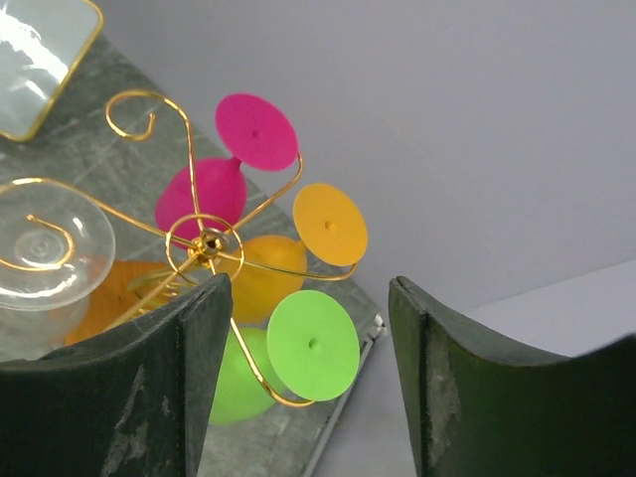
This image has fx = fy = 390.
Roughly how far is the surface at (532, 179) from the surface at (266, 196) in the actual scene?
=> approx. 0.449 m
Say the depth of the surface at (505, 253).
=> approx. 0.565 m
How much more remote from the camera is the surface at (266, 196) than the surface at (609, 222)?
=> approx. 0.273 m
